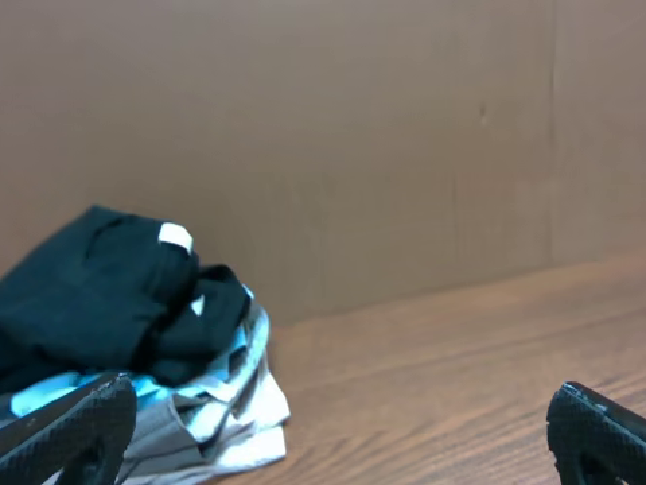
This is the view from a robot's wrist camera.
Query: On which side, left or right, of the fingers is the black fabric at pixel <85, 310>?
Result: left
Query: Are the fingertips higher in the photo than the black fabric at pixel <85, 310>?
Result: no
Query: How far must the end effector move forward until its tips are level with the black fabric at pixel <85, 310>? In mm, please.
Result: 217
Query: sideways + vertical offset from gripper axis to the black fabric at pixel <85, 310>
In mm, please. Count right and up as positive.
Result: [-208, -128]
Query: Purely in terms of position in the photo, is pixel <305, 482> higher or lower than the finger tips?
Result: lower
